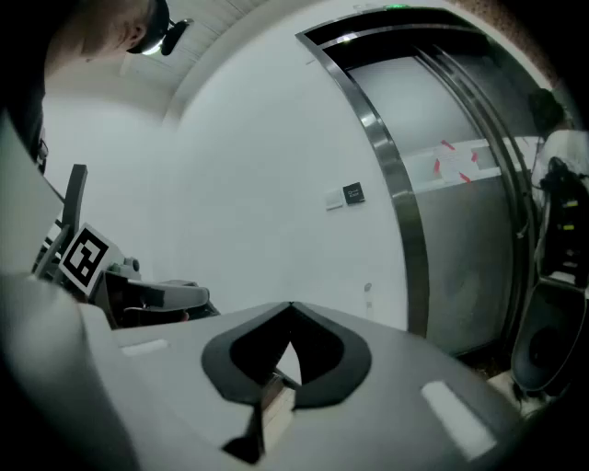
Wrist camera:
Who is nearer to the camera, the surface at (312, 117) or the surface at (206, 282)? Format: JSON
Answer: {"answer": "surface at (312, 117)"}
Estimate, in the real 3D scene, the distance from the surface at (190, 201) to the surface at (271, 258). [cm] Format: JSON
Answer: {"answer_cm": 137.8}
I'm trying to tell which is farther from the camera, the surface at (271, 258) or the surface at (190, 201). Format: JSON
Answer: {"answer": "surface at (190, 201)"}
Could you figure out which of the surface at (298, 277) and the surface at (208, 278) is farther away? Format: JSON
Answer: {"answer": "surface at (208, 278)"}
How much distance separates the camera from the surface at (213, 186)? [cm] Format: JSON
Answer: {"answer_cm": 116.4}
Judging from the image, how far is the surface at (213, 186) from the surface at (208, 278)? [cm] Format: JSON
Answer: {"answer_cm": 91.9}
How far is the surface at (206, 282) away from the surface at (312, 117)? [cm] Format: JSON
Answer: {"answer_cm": 171.9}
